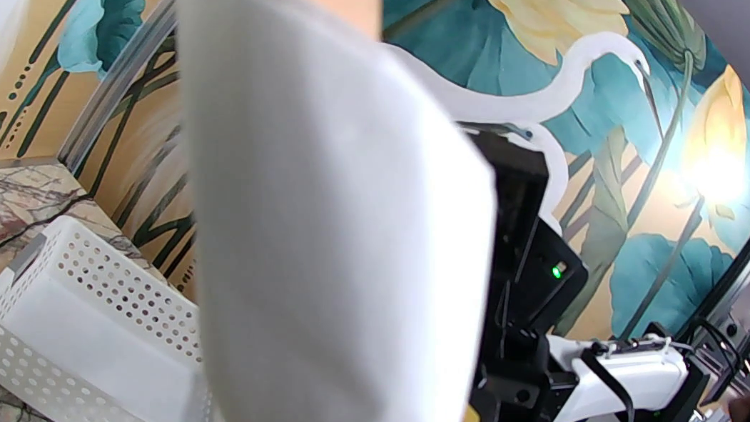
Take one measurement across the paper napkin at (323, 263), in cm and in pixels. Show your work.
True size ~ 3.8 cm
Endpoints: (196, 275), (491, 249)
Size in pixels = sqrt((491 - 196)**2 + (275 - 249)**2) = 296 px
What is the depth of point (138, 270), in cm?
50.2
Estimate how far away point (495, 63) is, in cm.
65.4
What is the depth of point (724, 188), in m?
0.636
